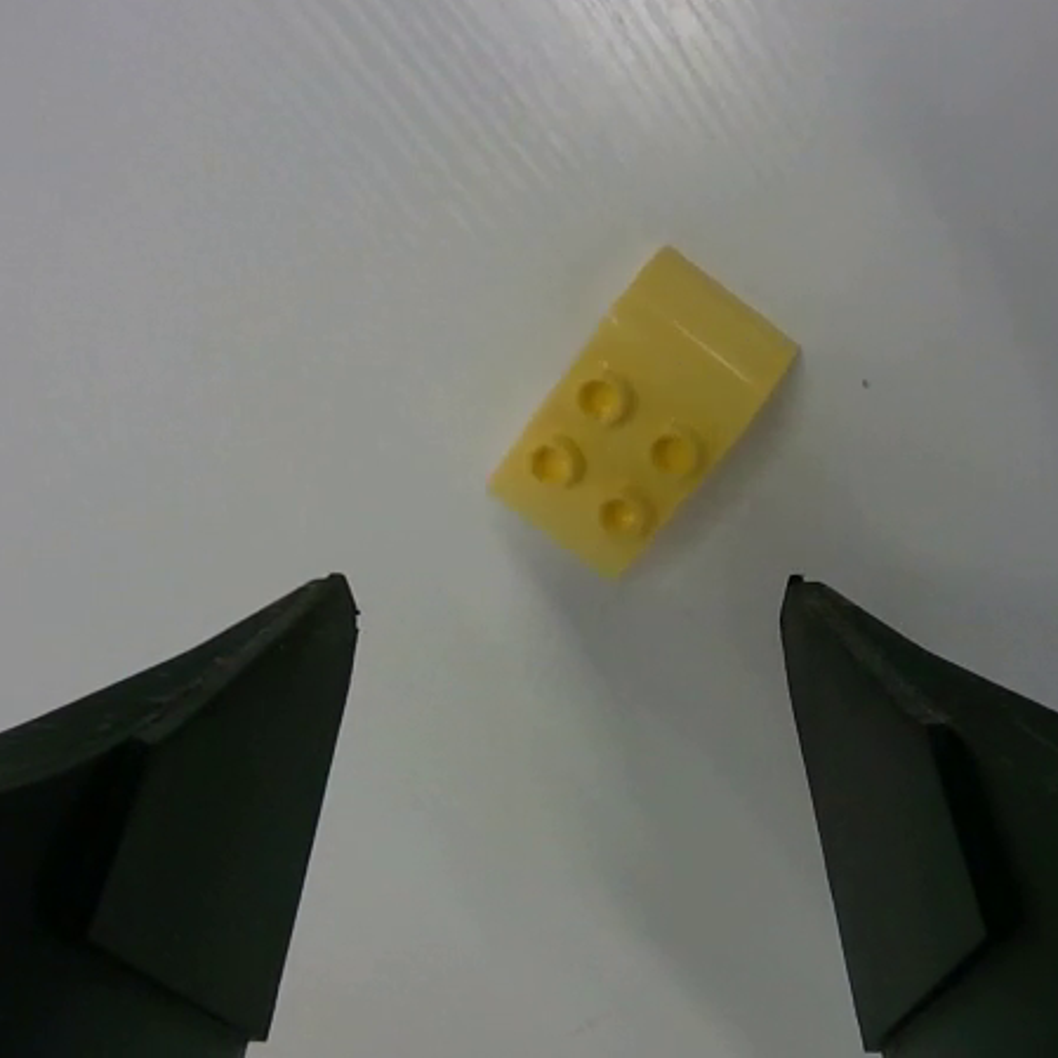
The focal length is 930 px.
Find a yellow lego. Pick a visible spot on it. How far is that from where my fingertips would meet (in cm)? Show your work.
Where the fingertips would meet: pixel (565, 609), depth ≈ 14.9 cm
Yellow lego: pixel (646, 448), depth ≈ 16.4 cm
Forward = object depth - fingertip depth = 16.4 - 14.9 = 1.5 cm
Right of the fingertips ≈ 1.4 cm
Down from the fingertips ≈ -2.6 cm
Straight-line distance = √(forward² + right² + down²) = √(1.5² + 1.4² + (-2.6)²) = 3.3 cm
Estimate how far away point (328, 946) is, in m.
0.275
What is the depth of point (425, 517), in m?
0.206
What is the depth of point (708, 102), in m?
0.159
